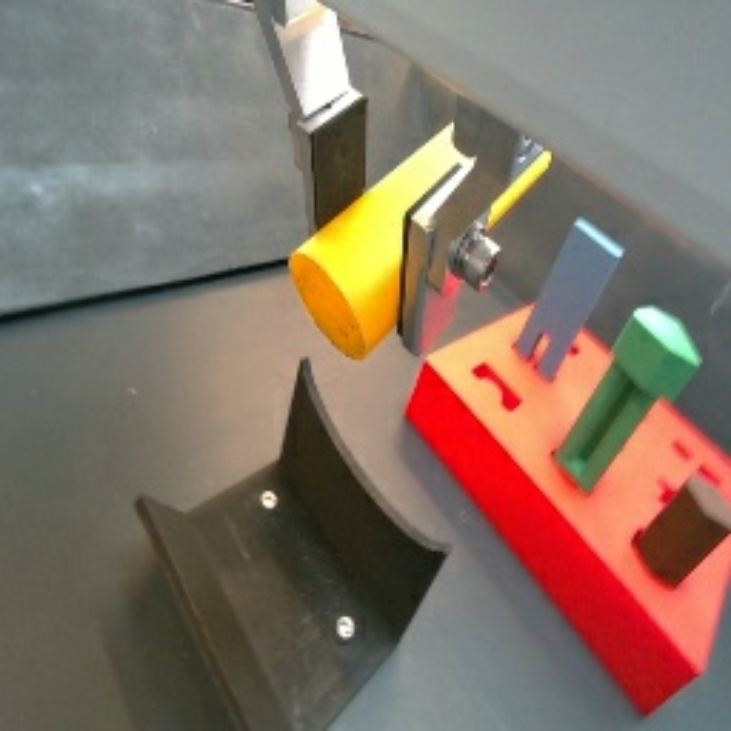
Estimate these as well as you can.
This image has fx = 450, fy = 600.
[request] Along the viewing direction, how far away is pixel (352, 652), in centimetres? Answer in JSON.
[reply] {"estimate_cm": 24.5}
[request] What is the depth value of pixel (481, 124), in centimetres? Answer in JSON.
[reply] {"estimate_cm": 9.3}
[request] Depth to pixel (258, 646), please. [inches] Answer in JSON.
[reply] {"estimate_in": 9.1}
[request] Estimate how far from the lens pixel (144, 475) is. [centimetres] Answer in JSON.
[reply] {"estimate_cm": 27.8}
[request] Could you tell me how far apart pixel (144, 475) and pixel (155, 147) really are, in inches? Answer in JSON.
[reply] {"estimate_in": 9.0}
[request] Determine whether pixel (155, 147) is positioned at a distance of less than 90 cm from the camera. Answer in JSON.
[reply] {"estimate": true}
